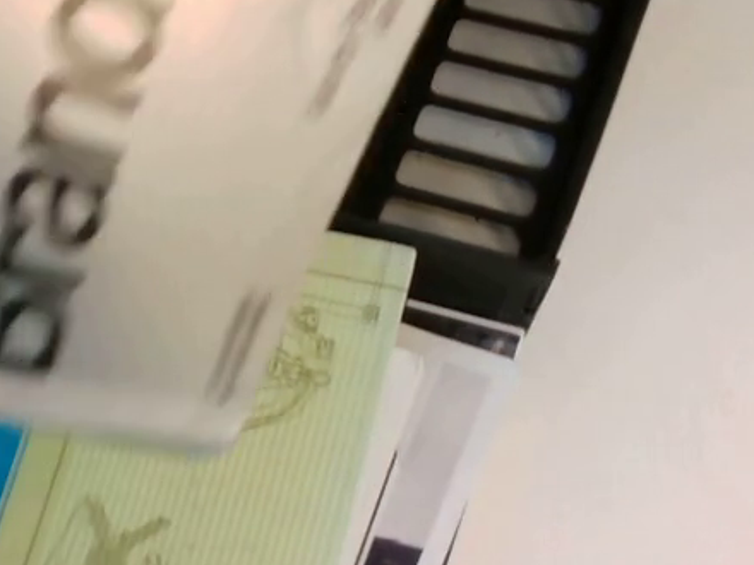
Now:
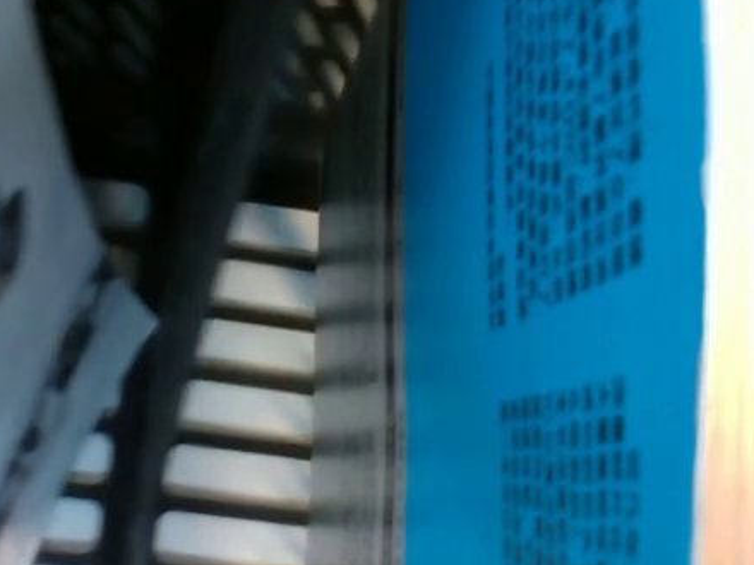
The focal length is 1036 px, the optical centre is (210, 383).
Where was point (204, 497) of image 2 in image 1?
[472, 50]
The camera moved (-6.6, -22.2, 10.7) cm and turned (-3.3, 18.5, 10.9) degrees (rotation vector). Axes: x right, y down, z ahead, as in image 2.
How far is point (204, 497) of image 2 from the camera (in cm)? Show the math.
Same point in image 1: (472, 50)
Lens distortion: small
With the camera's turn undone = (472, 50) rotated by (3.3, -18.5, -10.9) degrees = (62, -22)
Disparity in y = -22 - 497 = -519 px
Pixels from centre = -22 - 383 = -405 px
Depth = (focal length * move down - pixels from centre * move ahead) / disparity = (1036 * (-22.2) - (-405) * 10.7) / (-519) = (-22999.2 - (-4333.5)) / (-519) = -18665.7 / (-519) = 36.0 cm
